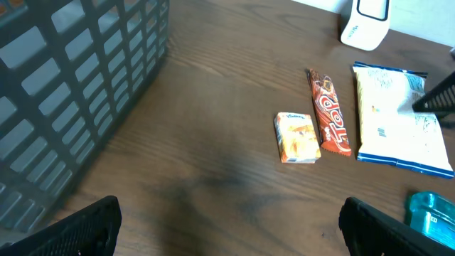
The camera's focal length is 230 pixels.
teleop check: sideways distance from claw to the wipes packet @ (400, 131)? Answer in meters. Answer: 0.286 meters to the right
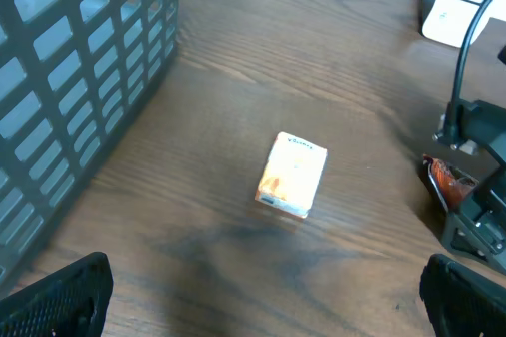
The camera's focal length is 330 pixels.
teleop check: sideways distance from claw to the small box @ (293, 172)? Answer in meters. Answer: 0.027 meters to the right
